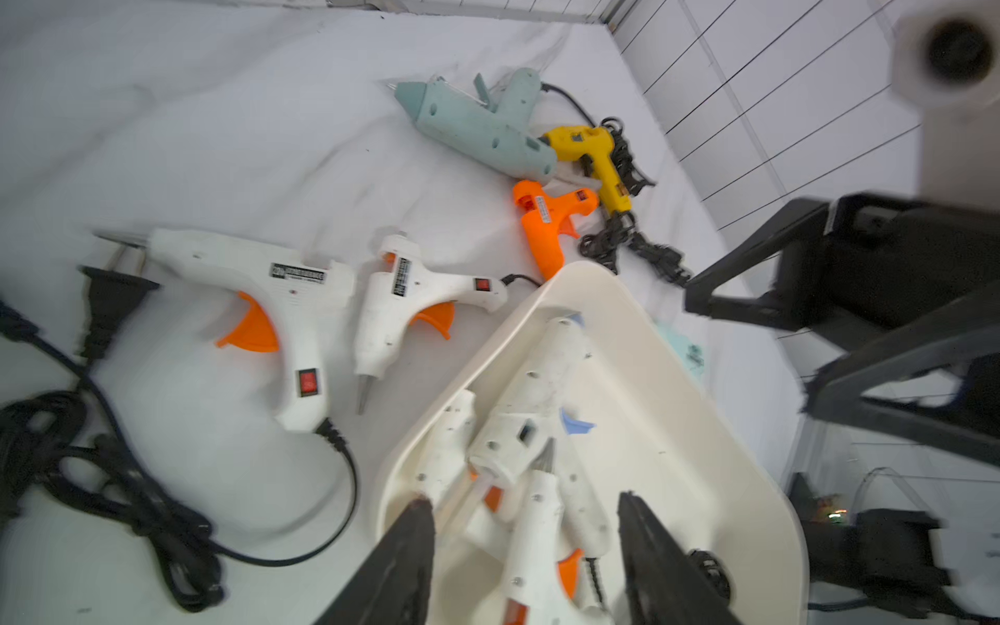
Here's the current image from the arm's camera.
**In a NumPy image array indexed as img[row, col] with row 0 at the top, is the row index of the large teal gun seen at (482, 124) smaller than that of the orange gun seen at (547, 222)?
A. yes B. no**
A.

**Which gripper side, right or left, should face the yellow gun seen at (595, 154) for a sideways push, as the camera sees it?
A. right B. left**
A.

